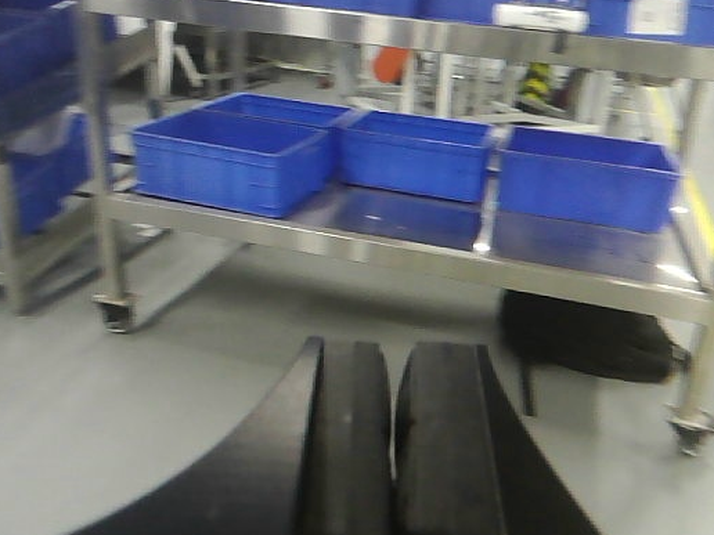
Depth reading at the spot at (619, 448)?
About 5.0ft
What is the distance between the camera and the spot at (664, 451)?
About 5.0ft
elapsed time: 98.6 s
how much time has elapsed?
98.6 seconds have elapsed.
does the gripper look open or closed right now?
closed, or very nearly
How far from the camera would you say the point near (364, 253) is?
About 5.1ft
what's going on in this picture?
a gripper points out over a grey floor toward metal shelving on wheels that holds blue plastic bins, with a black bag-like thing on the floor underneath.
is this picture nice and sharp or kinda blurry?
a bit blurry
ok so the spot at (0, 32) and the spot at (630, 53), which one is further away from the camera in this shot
The spot at (0, 32)
